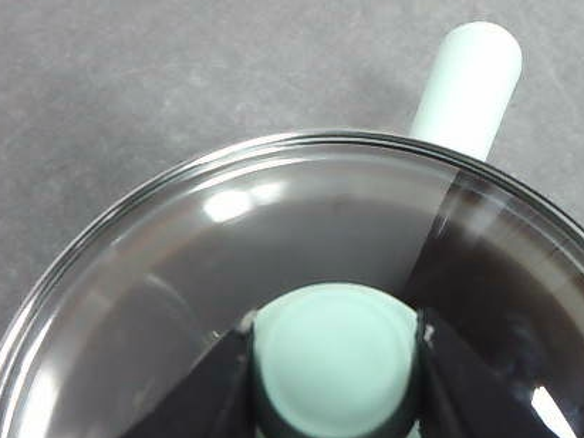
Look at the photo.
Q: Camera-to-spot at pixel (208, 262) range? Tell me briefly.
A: Somewhere near 17.0 centimetres.
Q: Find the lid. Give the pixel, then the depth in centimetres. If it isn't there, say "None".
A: (155, 324), 16.6 centimetres
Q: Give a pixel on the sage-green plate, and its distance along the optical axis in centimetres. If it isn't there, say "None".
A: None
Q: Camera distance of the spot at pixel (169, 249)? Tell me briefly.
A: Roughly 17.0 centimetres from the viewpoint.
